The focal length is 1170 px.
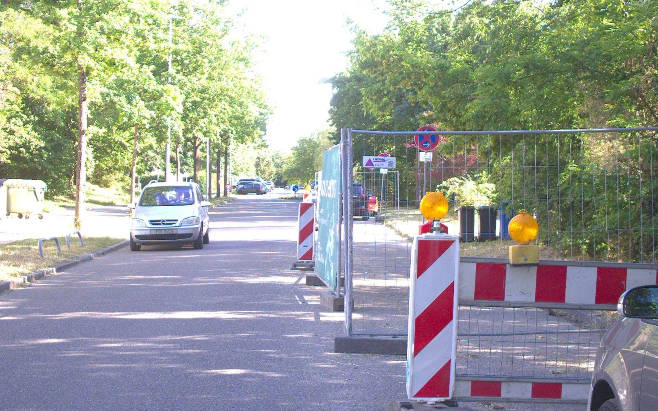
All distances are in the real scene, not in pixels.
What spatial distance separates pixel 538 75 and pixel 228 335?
28.7 ft

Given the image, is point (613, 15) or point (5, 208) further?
point (5, 208)

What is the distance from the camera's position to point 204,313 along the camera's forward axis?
13.5 meters

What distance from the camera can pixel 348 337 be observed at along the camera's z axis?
10607 millimetres

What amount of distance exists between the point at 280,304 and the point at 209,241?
43.8 feet

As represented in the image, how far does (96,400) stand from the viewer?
8.35 m

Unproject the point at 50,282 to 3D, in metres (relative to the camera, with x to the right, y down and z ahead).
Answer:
(-4.31, 1.25, 18.35)

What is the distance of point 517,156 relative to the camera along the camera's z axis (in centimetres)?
2565

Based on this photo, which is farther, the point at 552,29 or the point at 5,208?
the point at 5,208

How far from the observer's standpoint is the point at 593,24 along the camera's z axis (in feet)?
60.9

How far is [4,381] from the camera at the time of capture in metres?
9.20

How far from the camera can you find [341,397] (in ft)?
27.6

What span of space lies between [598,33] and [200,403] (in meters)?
10.9

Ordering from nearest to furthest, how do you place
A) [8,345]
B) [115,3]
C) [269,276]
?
[8,345] → [269,276] → [115,3]

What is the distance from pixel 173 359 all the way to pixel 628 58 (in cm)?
785

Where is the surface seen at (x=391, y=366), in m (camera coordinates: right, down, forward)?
(0.54, 1.38, 9.89)

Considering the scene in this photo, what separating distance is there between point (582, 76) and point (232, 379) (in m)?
8.81

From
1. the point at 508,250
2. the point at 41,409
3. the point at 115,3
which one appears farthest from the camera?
the point at 115,3

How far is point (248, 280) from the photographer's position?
59.8 ft

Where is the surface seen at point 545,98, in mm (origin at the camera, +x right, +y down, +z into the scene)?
(3451, -1608, 18528)

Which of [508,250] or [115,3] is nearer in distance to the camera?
[508,250]

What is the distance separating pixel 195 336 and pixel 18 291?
607 cm

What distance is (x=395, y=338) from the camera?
10.5 m
